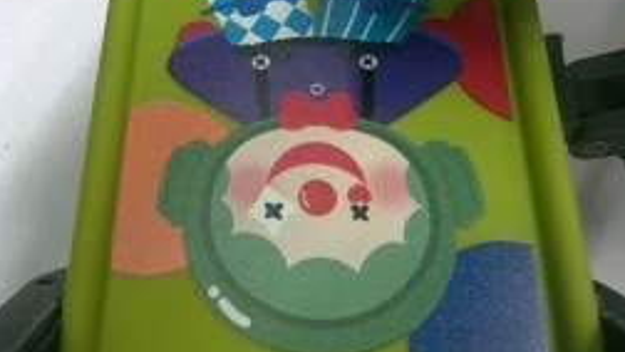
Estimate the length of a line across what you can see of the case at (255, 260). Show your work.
Physical size ≈ 7.3 cm
Edges: (73, 260), (586, 260)
Size in pixels = 586 − 73 = 513 px
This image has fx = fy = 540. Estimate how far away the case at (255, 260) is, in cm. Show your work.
Depth = focal length × physical size ÷ size in pixels = 540 × 7.3 ÷ 513 = 7.7 cm
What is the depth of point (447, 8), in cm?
9.0
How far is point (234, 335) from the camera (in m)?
0.074
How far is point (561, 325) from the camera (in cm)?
7.4
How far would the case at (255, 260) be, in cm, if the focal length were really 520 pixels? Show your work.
Depth = focal length × physical size ÷ size in pixels = 520 × 7.3 ÷ 513 = 7.4 cm
